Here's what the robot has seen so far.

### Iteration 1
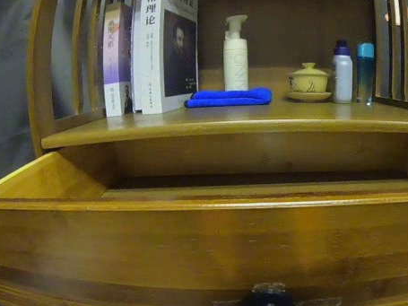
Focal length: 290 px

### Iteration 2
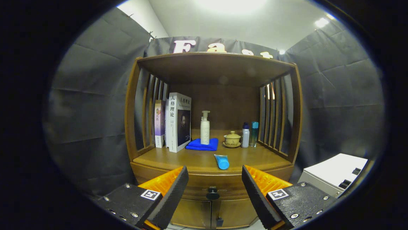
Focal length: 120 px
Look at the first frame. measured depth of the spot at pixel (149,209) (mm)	137
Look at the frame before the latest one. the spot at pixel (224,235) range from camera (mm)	132
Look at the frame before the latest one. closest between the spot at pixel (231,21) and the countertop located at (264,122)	countertop located at (264,122)
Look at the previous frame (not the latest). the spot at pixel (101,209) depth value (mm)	142
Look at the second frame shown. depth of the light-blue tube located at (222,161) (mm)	294
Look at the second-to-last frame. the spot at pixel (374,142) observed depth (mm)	412
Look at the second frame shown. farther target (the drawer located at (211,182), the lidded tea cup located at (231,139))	lidded tea cup
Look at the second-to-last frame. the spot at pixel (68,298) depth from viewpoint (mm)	166
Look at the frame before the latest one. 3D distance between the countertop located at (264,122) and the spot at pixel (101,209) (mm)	200
